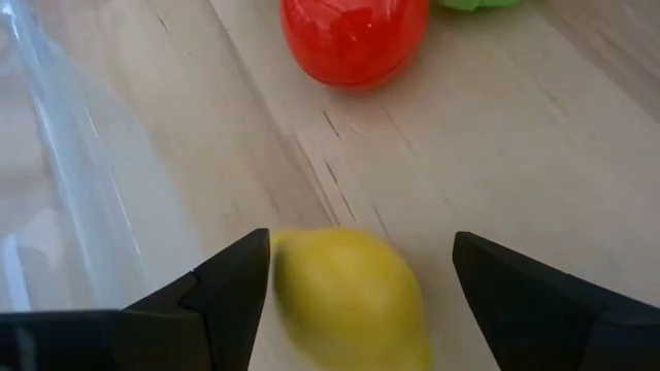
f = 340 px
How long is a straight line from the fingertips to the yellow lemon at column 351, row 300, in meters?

0.019

